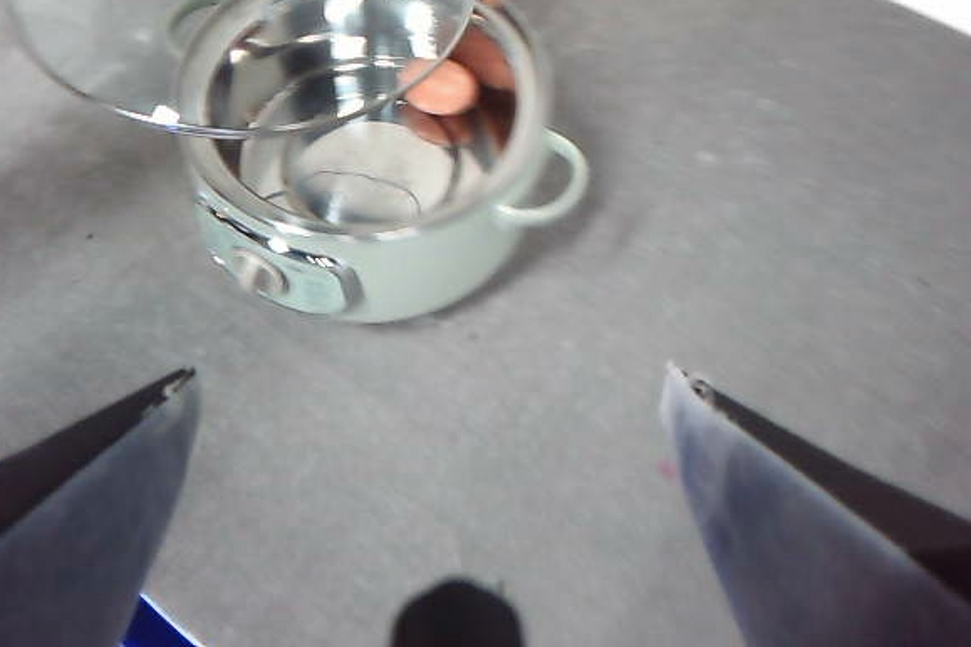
Along where the gripper points, the separation between its tips and the reddish-brown egg at pixel (445, 86) is 44.5 centimetres.
